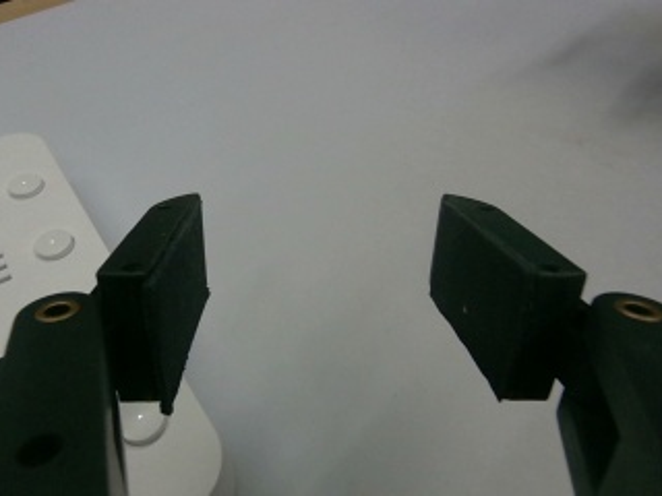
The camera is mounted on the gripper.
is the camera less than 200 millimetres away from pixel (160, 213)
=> Yep.
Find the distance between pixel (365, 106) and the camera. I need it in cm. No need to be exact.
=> The camera is 31 centimetres from pixel (365, 106).
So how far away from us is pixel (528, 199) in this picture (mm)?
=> Estimated at 257 millimetres.
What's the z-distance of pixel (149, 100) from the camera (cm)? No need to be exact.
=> Approximately 30 centimetres.
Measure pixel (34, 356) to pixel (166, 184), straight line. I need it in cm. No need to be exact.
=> Close to 20 centimetres.
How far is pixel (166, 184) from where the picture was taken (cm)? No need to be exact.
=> It's 24 centimetres away.
